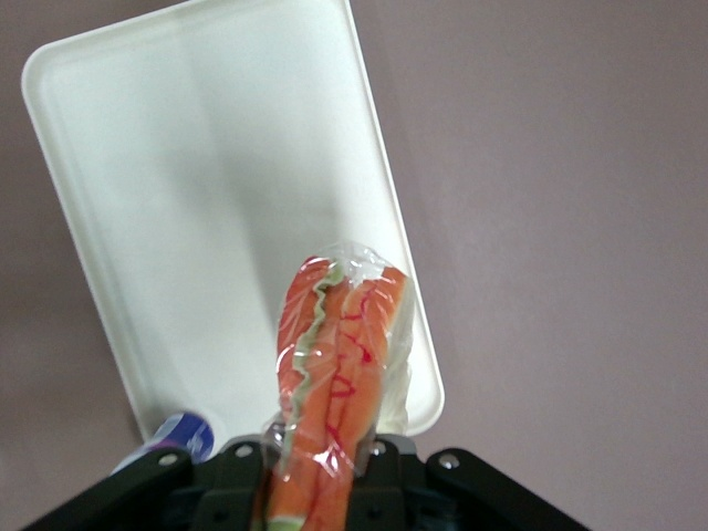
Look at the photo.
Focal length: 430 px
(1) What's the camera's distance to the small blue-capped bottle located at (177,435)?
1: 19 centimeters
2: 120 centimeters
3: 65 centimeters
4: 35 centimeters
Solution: 4: 35 centimeters
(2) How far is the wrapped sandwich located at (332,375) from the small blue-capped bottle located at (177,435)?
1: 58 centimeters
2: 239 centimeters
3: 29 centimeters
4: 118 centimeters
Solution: 3: 29 centimeters
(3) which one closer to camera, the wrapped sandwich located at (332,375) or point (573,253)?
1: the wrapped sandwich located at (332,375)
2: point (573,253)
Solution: 1: the wrapped sandwich located at (332,375)
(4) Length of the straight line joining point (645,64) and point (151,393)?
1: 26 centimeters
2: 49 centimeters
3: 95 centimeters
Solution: 2: 49 centimeters
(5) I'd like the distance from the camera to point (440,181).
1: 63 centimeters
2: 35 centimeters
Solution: 2: 35 centimeters
